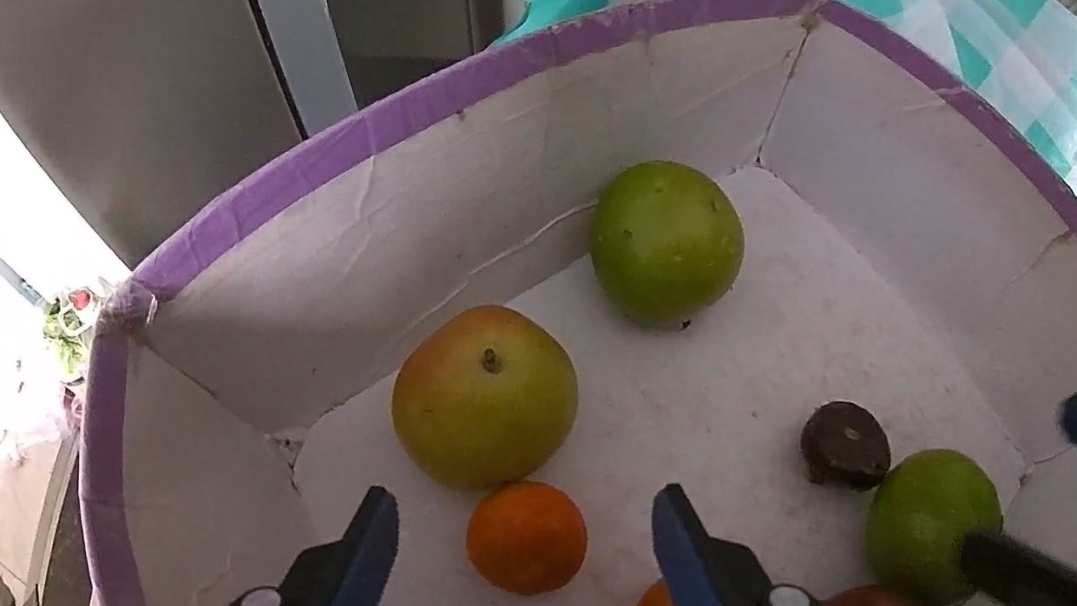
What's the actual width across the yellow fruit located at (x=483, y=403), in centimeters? about 5.9cm
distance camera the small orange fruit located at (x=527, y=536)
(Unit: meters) about 0.159m
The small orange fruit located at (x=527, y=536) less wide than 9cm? yes
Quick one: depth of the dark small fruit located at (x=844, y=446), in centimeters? about 17.6cm
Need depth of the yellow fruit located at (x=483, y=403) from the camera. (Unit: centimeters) about 15.4cm
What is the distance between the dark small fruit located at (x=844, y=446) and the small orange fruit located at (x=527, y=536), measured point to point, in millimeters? about 124mm
